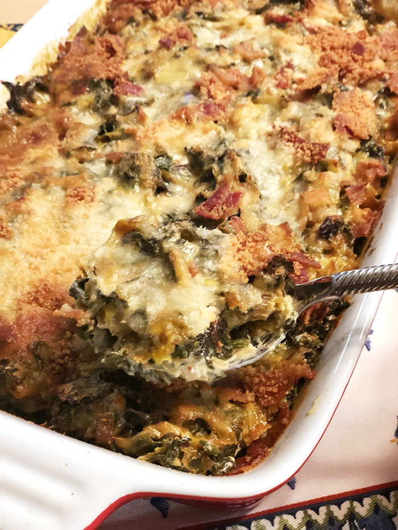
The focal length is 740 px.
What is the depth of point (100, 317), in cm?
25.5
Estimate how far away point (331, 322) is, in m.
0.287
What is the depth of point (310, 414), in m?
0.257
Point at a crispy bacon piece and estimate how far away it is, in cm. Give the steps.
Position in the image: (274, 381)
Edges: (247, 388), (311, 370)
Size in the image = √((311 - 247)² + (388 - 370)²) = 66 px
Real size ≈ 2.5 cm
Distance = focal length · real size / size in the image = 740 · 2.5 / 66 = 28.0 cm
